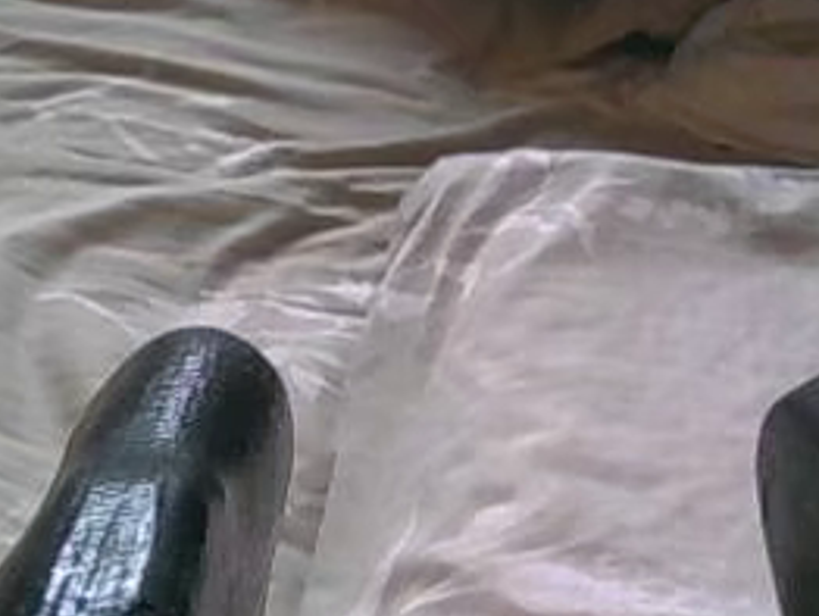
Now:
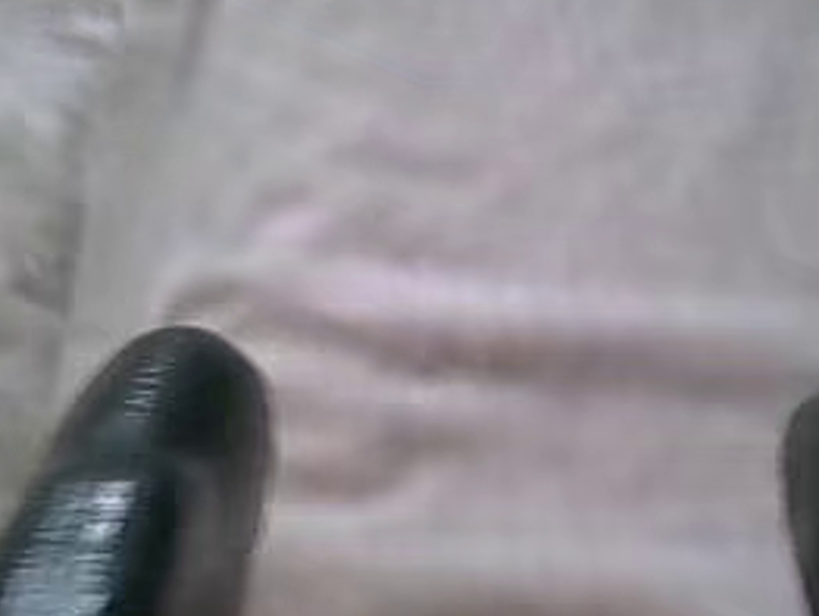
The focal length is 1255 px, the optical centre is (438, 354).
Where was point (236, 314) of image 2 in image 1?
[444, 594]
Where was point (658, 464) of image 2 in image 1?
out of view
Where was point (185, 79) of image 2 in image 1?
[425, 366]
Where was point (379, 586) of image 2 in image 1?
out of view
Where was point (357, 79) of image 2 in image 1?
[566, 385]
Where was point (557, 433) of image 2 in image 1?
out of view
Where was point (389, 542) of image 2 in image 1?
out of view
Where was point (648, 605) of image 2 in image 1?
out of view
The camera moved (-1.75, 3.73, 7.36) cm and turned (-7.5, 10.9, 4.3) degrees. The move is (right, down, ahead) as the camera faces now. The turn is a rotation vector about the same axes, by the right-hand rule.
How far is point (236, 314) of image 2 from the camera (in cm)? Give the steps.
In image 1: (444, 594)
Lens distortion: small
With the camera's turn undone = (444, 594) rotated by (7.5, -10.9, -4.3) degrees = (216, 437)
Shift in y = 437 - 314 = 123 px
Pixels from centre = 437 - 354 = 83 px
Depth = (focal length × move down - pixels from centre × move ahead) / shift = (1255 × 3.73 - 83 × 7.36) / 123 = (4681.15 - 610.88) / 123 = 4070.27 / 123 = 33.1 cm
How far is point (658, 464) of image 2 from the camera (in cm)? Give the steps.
In image 1: out of view, so can't triangulate
Estimated depth ≈ 29.0 cm
